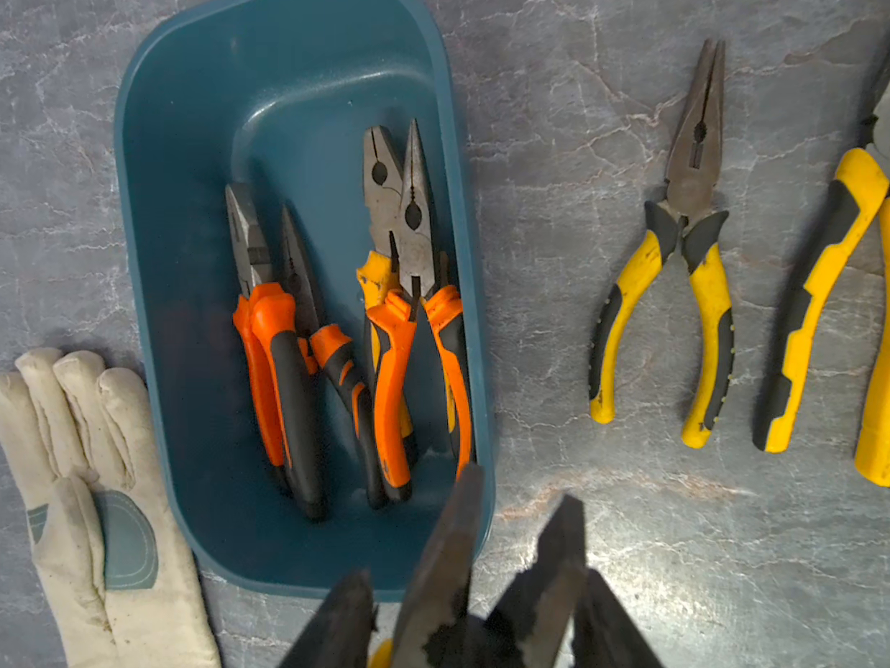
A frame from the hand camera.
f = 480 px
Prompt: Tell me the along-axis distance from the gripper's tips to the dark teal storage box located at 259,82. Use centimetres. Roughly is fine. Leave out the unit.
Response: 21

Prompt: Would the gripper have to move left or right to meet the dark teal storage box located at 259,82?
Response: left

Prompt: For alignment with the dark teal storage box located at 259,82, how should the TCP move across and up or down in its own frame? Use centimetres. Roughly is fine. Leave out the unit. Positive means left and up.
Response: [11, 8]

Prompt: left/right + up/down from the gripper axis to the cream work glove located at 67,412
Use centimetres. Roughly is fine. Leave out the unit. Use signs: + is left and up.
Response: [27, -10]

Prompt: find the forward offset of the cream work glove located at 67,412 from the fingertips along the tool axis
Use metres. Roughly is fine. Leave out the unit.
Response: 0.20

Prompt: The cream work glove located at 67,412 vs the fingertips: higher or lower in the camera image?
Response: higher

